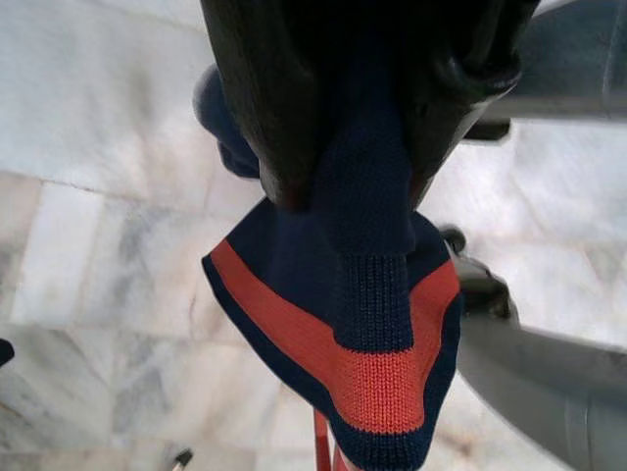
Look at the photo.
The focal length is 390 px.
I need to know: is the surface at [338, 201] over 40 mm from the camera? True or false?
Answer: true
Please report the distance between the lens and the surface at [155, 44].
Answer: approximately 650 mm
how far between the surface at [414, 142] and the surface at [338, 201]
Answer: approximately 16 mm
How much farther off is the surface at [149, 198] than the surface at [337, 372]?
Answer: approximately 643 mm
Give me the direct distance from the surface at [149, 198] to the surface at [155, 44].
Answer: approximately 261 mm
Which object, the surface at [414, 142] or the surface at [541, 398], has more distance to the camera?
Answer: the surface at [541, 398]
